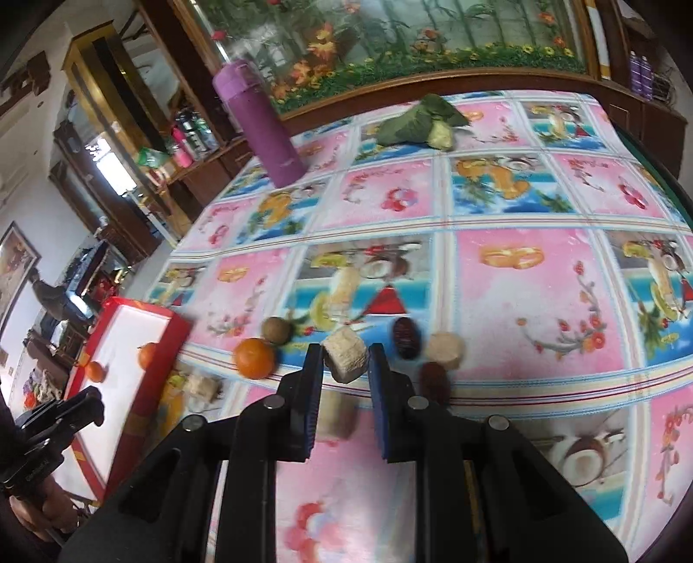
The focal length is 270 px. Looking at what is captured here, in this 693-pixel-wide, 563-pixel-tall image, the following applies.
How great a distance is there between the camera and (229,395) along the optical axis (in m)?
0.193

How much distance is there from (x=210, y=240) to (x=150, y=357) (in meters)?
0.236

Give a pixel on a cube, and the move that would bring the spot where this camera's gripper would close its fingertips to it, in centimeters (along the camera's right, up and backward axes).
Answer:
(345,360), offset (0.0, 0.3, 1.1)

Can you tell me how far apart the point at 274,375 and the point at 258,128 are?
0.346 m

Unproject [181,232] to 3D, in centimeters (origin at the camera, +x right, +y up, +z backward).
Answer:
(-141.4, 46.8, -199.2)

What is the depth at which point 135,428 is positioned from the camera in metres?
0.182

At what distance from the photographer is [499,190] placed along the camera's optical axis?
8.81 inches

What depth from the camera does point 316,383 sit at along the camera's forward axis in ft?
0.306

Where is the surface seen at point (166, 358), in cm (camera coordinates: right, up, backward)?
(-19.2, -7.9, -23.6)

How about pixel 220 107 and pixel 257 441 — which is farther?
pixel 220 107

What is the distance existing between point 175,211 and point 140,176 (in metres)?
0.477

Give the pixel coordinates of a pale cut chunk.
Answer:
[443, 350]

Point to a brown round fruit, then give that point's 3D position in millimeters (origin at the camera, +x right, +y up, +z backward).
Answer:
(277, 330), at (-51, -34, -199)

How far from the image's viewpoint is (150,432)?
19.3 cm

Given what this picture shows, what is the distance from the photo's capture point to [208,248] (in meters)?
0.384

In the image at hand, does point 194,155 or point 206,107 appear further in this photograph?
point 194,155

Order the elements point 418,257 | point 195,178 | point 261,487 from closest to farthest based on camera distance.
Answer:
point 261,487
point 418,257
point 195,178

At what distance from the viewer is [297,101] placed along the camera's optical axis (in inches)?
43.26

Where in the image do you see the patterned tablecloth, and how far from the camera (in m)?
[537, 277], 0.155 m

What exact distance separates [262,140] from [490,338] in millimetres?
393

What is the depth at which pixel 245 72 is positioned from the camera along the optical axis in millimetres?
266
